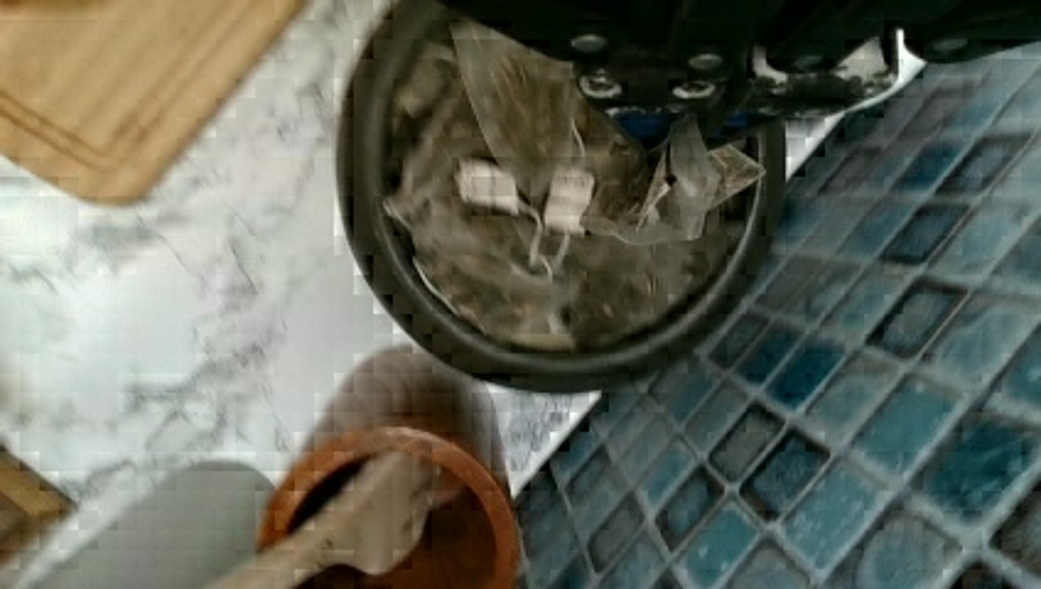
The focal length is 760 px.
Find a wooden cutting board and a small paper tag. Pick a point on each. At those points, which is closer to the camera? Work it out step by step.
Wooden cutting board: at (121, 67), depth: about 35.5 cm
Small paper tag: at (573, 185), depth: about 24.6 cm
Depths: 24.6 < 35.5
Closer to the camera: small paper tag
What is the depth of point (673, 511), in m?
0.30
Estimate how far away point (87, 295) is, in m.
0.38
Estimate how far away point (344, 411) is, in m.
0.30
